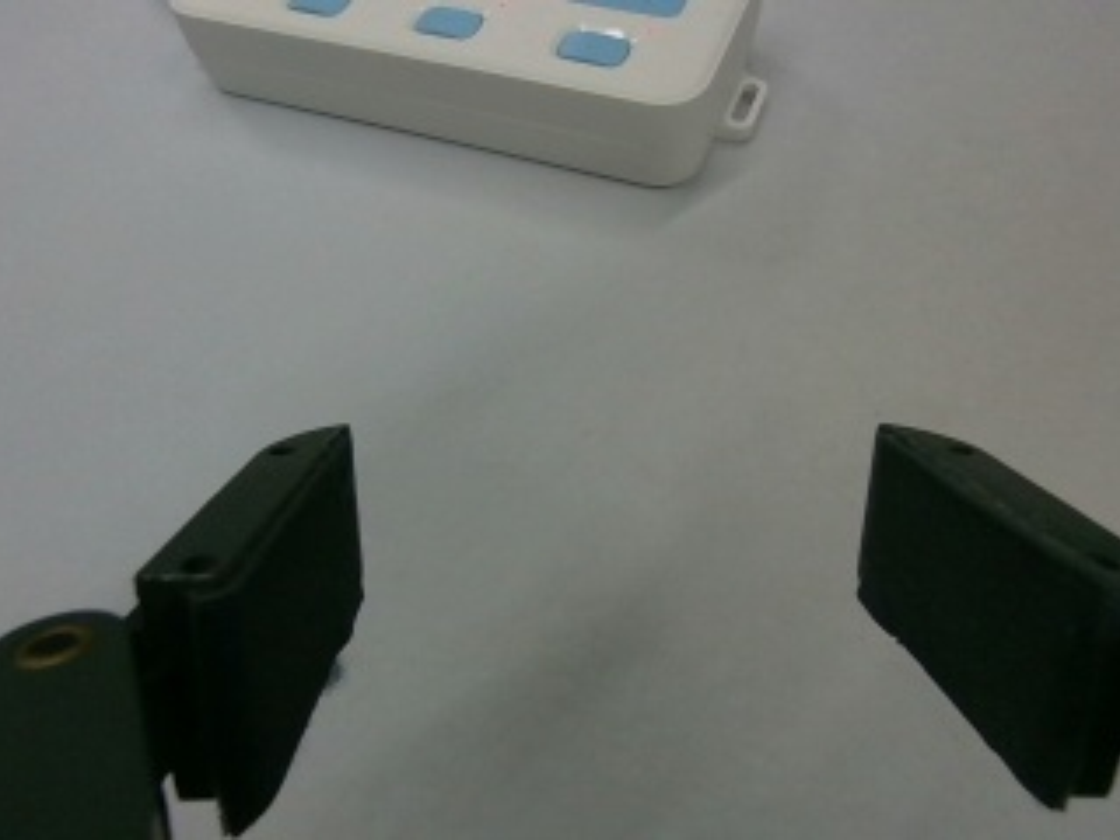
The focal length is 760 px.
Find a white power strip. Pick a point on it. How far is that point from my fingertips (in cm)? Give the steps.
Where the fingertips would meet: pixel (621, 464), depth ~ 11.2 cm
White power strip: pixel (596, 85), depth ~ 18.7 cm
Forward = object depth - fingertip depth = 18.7 - 11.2 = 7.5 cm
Right of the fingertips ~ 0.1 cm
Down from the fingertips ~ -8.9 cm
Total distance = sqrt(forward**2 + right**2 + down**2) = sqrt(7.5**2 + 0.1**2 + (-8.9)**2) = 11.6 cm
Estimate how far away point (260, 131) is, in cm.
23.3
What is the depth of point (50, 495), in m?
0.175
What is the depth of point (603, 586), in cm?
15.3
